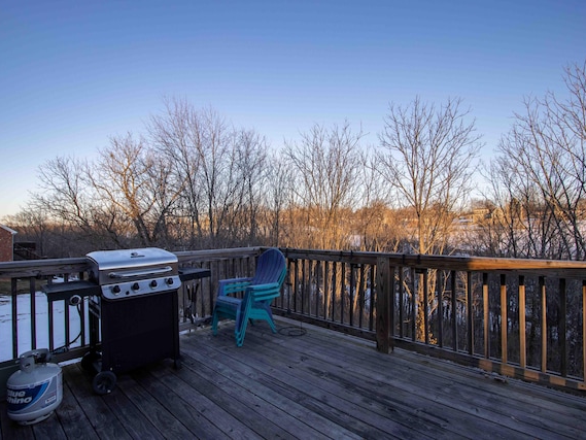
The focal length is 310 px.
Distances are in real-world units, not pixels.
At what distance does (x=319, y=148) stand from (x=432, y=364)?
8.16 m

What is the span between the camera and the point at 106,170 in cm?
1154

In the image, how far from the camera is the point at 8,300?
39.9 feet

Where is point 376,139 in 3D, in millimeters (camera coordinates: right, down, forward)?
(2482, -2395, 9165)

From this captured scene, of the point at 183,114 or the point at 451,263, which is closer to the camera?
the point at 451,263

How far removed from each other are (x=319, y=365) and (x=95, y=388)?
5.43 feet

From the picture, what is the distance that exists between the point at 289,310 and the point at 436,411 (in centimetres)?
217

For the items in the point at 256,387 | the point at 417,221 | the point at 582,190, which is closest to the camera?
the point at 256,387

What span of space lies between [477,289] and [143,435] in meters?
10.3

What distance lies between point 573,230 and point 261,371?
8.10 meters

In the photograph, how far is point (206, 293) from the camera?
966cm

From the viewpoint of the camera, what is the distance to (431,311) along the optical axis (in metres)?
9.54

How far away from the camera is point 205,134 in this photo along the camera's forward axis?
10.9m

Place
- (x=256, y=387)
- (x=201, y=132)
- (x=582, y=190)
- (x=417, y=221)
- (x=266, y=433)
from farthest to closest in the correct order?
(x=201, y=132) > (x=417, y=221) > (x=582, y=190) > (x=256, y=387) > (x=266, y=433)

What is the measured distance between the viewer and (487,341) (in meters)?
2.46

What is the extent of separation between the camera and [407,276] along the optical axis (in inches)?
370

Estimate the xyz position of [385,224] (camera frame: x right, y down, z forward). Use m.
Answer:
(2.97, 0.12, 9.87)

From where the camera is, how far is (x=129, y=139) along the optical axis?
11271mm

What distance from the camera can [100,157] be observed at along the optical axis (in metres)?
11.4

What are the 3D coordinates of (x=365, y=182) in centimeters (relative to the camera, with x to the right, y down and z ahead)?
(231, -120, 988)

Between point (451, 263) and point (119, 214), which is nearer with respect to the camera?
point (451, 263)

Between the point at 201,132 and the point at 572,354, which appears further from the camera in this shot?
the point at 201,132

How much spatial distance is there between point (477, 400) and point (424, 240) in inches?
283
